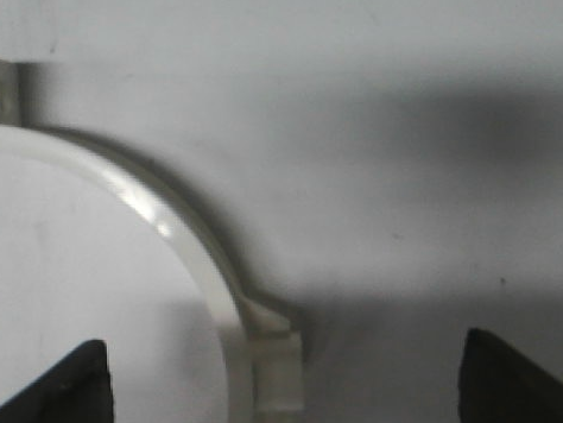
- From where this photo was taken, how far away is the spot at pixel (189, 112)?
(a) 43.5 cm
(b) 25.7 cm
(c) 15.2 cm
(d) 9.0 cm
- c
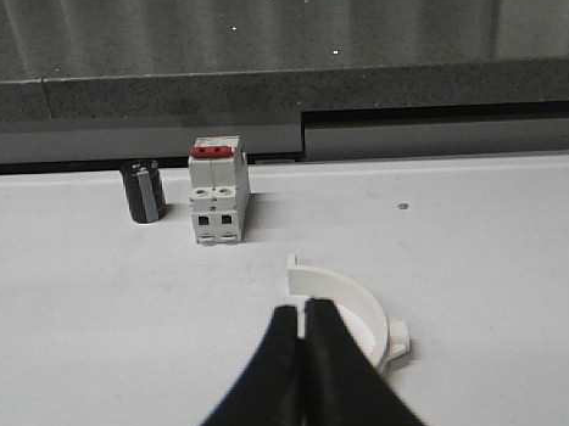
- From where this photo was taken, how far away is the spot at pixel (156, 328)?
(a) 39.1 cm
(b) 19.5 cm
- a
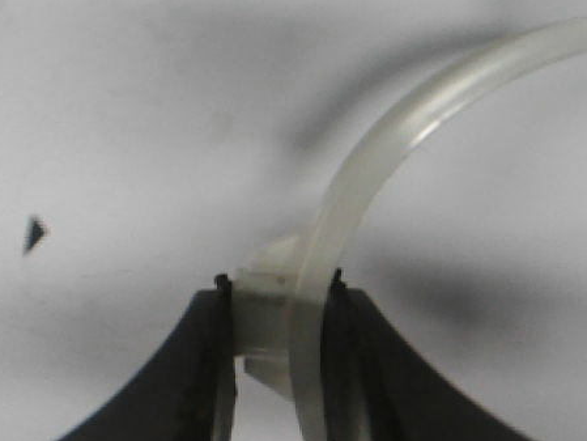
- From where this photo was taken, how far away is the spot at pixel (153, 258)?
(a) 34.9 cm
(b) 7.9 cm
(c) 16.6 cm
- c
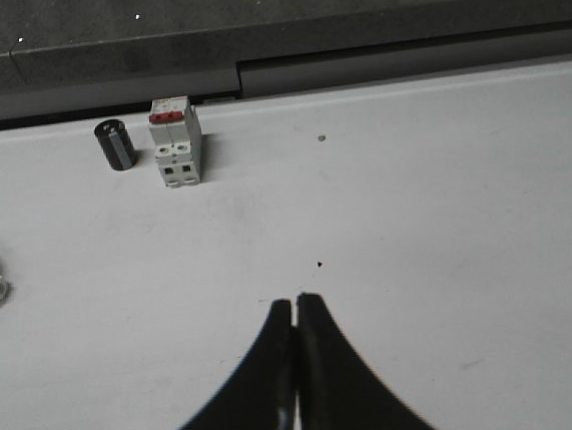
- From where this photo was taken, how far away is the spot at pixel (499, 308)?
(a) 17.1 cm
(b) 37.3 cm
- b
